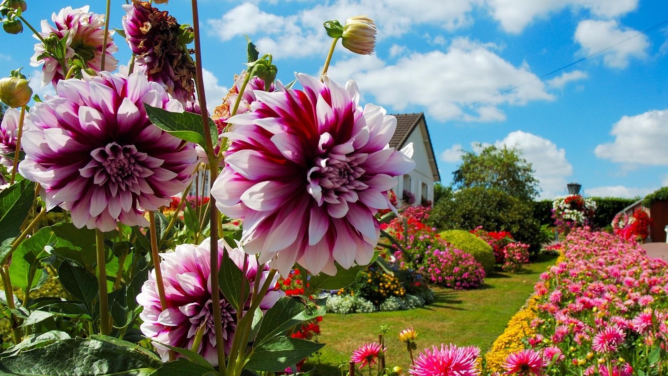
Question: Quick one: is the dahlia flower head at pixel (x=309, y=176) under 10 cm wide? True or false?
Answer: false

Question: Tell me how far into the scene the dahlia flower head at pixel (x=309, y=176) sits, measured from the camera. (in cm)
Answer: 69.4 cm

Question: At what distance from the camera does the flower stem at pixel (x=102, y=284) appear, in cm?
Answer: 72.8 cm

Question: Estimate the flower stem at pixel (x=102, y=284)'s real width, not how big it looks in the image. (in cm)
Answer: 1.0 cm

